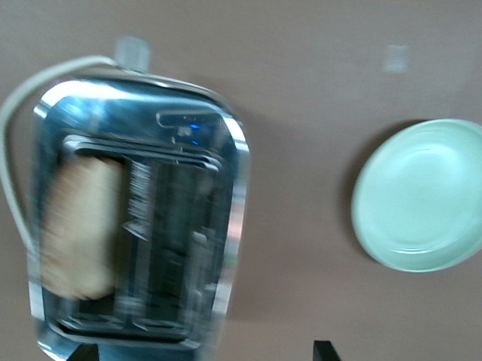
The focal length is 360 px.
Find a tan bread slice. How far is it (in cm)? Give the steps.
Location: (80, 229)
Endpoints: (43, 223), (118, 232)
Apparent size = √((118 − 43)² + (232 − 223)²) = 76 px
Physical size ≈ 5.5 cm
Distance from the camera = focal length × physical size ÷ apparent size = 360 × 5.5 ÷ 76 = 26.1 cm
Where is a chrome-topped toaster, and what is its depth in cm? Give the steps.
Location: (140, 229)
Endpoints: (28, 214), (240, 228)
Apparent size = √((240 − 28)² + (228 − 214)²) = 212 px
Physical size ≈ 15.9 cm
Distance from the camera = focal length × physical size ÷ apparent size = 360 × 15.9 ÷ 212 = 27.0 cm
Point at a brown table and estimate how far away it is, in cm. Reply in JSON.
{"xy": [303, 70], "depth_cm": 41.8}
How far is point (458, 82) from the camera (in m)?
0.434
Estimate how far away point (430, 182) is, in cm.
46.0
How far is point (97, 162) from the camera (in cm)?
25.1
